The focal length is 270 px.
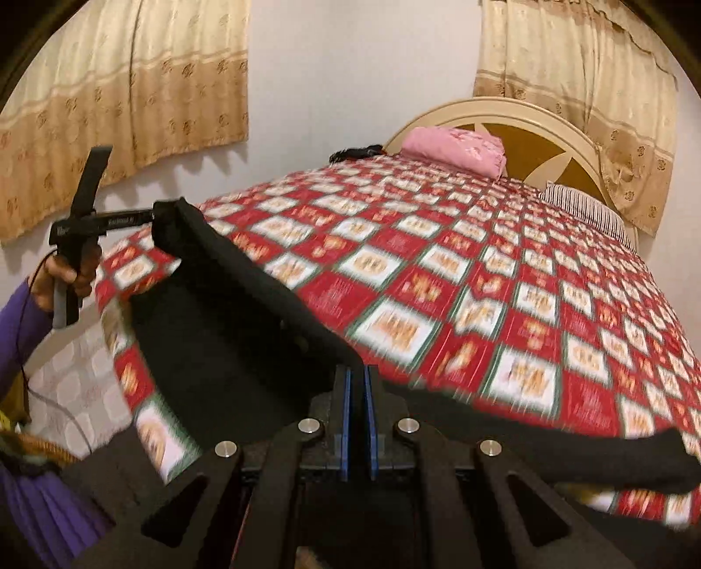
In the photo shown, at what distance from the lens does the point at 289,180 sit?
86.0 centimetres

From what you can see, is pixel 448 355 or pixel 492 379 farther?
pixel 448 355

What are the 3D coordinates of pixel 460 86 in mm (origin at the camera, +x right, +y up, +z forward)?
(729, 1465, 1295)

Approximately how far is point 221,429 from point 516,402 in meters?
0.280

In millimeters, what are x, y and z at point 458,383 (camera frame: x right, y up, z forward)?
(107, -84, 254)

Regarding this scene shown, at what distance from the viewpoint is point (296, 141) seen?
5.708ft

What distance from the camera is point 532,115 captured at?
3.566ft

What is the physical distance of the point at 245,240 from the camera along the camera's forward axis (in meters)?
0.486

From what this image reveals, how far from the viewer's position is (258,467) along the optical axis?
0.060 meters

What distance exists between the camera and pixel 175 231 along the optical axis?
10.97 inches

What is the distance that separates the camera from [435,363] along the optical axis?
28.4 centimetres

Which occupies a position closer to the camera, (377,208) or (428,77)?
(377,208)

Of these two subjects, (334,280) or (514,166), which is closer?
(334,280)

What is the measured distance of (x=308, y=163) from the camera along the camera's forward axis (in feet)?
6.361

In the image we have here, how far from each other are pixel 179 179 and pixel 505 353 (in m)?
1.652

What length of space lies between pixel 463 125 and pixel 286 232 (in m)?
1.615

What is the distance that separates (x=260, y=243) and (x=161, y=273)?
200 millimetres
